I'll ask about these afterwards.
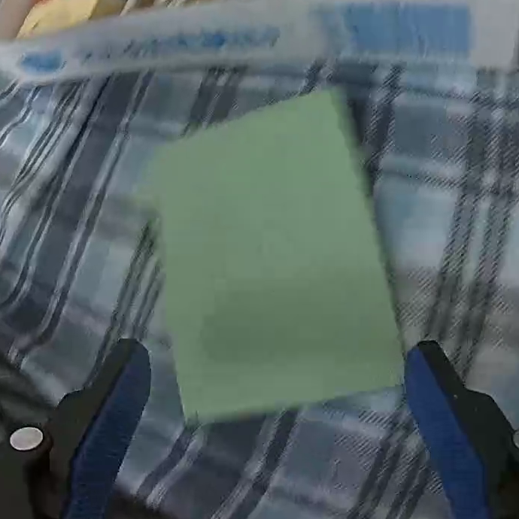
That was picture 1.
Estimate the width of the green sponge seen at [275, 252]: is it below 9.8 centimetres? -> Yes.
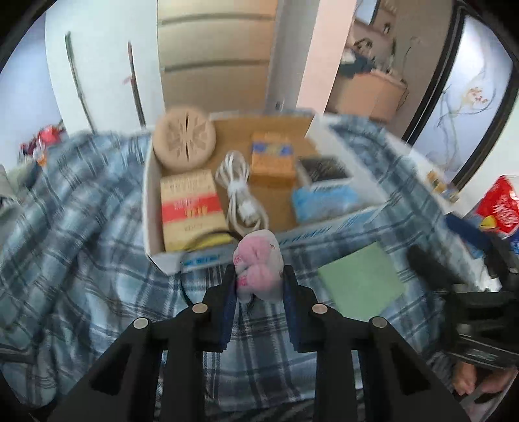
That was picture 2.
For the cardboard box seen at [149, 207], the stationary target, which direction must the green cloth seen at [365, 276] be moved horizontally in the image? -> Left.
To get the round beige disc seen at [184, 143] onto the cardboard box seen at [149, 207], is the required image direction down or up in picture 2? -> Down.
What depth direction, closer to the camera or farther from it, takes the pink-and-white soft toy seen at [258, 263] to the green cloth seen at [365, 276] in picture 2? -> Farther.
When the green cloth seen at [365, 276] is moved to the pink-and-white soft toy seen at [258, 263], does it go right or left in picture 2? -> Left.
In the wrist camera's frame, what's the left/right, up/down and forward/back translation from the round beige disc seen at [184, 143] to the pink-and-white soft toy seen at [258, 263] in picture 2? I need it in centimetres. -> Right: 8.8 centimetres / down: 11.3 centimetres / back: 10.6 centimetres.
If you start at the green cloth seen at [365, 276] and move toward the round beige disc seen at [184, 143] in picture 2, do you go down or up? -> Up.
